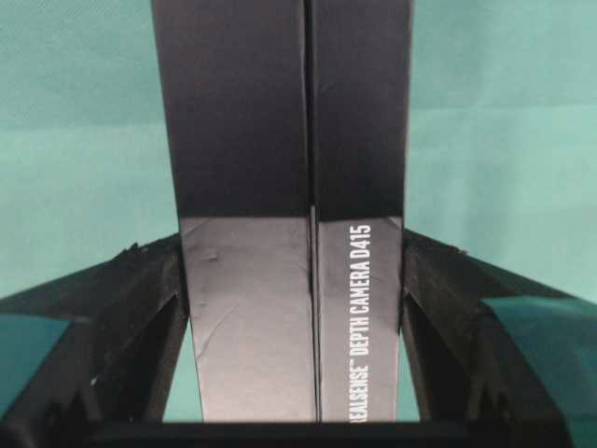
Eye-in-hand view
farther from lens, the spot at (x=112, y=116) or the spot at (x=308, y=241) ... the spot at (x=112, y=116)
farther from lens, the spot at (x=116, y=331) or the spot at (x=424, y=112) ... the spot at (x=424, y=112)
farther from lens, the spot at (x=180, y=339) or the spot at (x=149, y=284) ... the spot at (x=180, y=339)
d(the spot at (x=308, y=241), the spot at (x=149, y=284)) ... 4 centimetres
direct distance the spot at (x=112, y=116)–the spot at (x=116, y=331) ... 18 centimetres
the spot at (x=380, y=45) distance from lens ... 12 centimetres
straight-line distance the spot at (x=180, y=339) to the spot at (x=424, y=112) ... 17 centimetres
